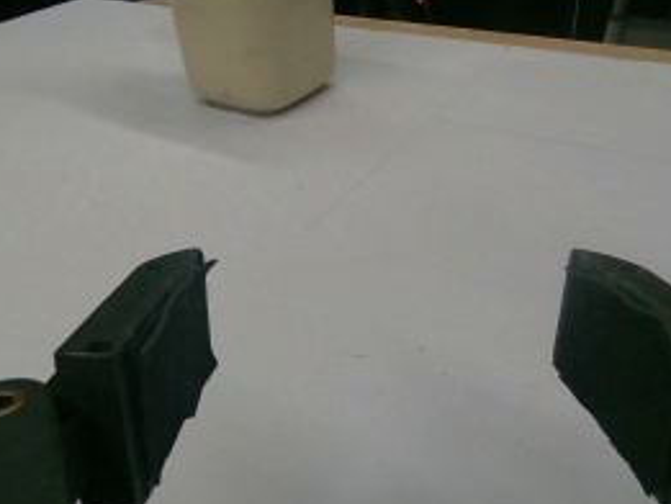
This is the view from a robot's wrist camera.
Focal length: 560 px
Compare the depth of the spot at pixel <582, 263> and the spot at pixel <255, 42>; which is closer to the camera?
the spot at pixel <582, 263>
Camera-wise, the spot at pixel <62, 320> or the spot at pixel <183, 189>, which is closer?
the spot at pixel <62, 320>
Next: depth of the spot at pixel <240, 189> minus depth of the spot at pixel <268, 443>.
0.119 meters
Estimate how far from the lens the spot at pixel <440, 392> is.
0.172 meters
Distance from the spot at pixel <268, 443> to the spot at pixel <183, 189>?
0.161 meters
